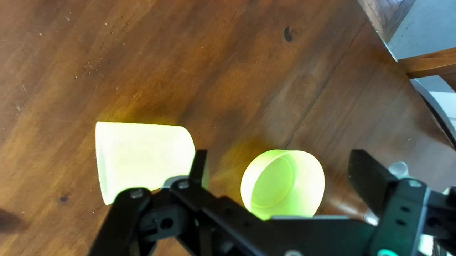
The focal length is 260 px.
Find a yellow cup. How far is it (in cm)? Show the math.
Position in the image: (282, 183)
Endpoints: (241, 184), (324, 184)
Size in pixels = 324 - 241 = 83 px
Real size ≈ 11.7 cm
Depth = focal length * real size / size in pixels = 260 * 11.7 / 83 = 36.7 cm
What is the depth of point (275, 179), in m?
0.384
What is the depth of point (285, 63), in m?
0.351
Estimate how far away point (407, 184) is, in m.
0.115
